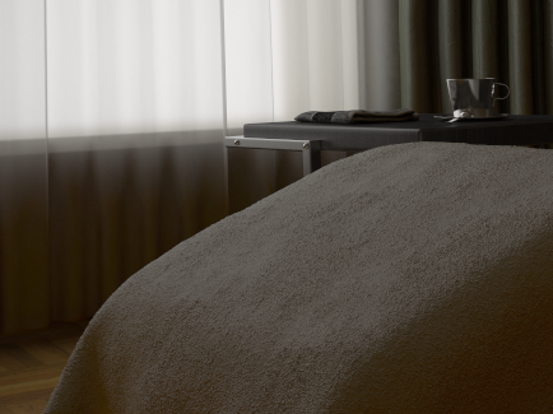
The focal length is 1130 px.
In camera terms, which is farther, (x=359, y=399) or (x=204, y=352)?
(x=204, y=352)

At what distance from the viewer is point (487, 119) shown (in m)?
2.08

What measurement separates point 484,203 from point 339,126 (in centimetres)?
84

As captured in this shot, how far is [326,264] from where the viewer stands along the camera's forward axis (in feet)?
4.02

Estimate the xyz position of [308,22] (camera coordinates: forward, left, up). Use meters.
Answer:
(3.02, -0.09, 0.50)

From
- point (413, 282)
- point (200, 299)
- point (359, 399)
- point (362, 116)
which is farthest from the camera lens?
point (362, 116)

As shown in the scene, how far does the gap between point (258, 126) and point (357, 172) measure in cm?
76

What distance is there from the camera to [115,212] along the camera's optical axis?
9.16ft

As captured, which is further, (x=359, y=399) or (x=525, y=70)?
(x=525, y=70)

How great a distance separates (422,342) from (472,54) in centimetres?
216

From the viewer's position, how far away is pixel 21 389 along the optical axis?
2363 millimetres

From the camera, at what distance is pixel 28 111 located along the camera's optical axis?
2.68m

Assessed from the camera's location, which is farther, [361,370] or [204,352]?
[204,352]

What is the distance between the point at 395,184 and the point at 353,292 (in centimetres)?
30

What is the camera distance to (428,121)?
213 cm

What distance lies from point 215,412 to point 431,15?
2.13 metres

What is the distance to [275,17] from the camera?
9.79ft

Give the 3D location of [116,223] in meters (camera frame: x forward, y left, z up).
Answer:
(2.80, 0.38, -0.04)

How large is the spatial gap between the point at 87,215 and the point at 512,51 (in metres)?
1.18

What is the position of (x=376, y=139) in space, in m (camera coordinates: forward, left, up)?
(1.96, -0.17, 0.12)

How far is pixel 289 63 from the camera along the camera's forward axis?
301cm

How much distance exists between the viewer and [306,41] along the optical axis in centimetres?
298

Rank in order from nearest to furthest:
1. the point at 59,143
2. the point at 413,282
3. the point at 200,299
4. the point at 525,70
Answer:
1. the point at 413,282
2. the point at 200,299
3. the point at 59,143
4. the point at 525,70
